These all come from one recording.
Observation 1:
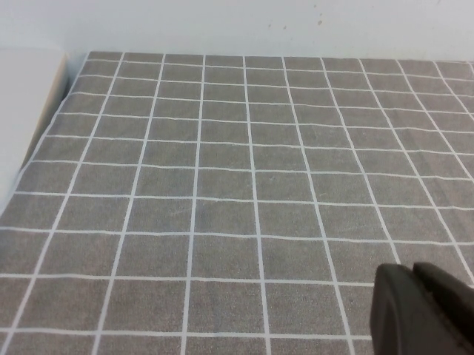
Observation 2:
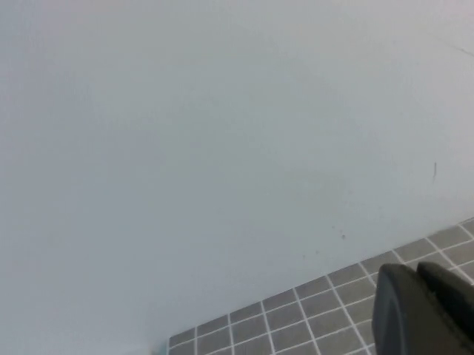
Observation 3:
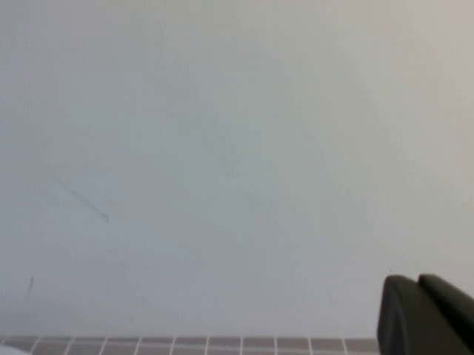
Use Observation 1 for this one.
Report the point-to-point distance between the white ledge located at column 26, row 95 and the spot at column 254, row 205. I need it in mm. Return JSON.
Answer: {"estimate_mm": 293}
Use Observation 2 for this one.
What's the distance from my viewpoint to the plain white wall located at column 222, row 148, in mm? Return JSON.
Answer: {"estimate_mm": 565}
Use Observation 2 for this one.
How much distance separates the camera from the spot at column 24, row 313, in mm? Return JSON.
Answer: {"estimate_mm": 615}
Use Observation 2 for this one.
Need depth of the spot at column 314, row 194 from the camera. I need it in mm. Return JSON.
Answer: {"estimate_mm": 611}
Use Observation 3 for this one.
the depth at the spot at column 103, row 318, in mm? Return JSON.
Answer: {"estimate_mm": 659}
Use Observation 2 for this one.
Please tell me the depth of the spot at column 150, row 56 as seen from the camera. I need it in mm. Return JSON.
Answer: {"estimate_mm": 508}
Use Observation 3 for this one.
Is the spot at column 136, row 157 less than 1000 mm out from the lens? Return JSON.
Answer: {"estimate": true}
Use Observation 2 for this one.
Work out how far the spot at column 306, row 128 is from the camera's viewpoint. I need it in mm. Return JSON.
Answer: {"estimate_mm": 571}
